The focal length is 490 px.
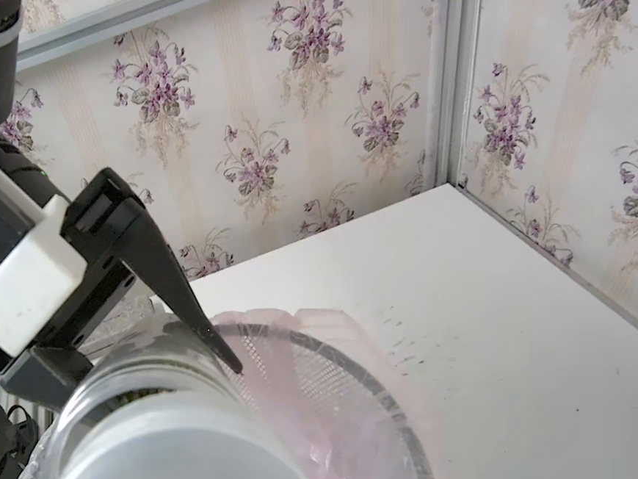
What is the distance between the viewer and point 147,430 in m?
0.077

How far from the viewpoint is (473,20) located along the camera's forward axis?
2.632ft

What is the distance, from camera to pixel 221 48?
690mm

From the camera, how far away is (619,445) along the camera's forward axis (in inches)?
22.28

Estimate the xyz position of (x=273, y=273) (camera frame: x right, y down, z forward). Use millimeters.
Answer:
(-77, 51, 795)

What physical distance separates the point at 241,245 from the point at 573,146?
0.473m

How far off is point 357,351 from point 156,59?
505mm

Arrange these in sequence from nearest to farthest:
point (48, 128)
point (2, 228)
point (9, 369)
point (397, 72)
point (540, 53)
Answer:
point (2, 228)
point (9, 369)
point (48, 128)
point (540, 53)
point (397, 72)

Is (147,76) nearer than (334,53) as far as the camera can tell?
Yes

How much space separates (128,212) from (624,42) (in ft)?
2.031

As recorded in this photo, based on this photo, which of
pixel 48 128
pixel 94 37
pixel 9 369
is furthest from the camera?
pixel 48 128

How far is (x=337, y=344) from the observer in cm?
32.3

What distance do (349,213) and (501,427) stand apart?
1.468ft

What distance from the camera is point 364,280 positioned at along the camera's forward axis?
769 mm

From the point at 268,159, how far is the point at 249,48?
0.540ft

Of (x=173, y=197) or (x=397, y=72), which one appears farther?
(x=397, y=72)

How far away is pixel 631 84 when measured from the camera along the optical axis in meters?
0.658

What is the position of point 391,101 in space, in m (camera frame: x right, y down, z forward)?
(0.099, -0.198, 0.854)

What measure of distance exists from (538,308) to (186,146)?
50.9 cm

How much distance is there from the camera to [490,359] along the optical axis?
64.9 centimetres

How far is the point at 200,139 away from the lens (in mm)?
740

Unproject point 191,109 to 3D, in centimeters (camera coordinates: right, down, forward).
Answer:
(-18.8, -17.7, 71.2)

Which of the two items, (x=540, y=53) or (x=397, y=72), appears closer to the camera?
(x=540, y=53)
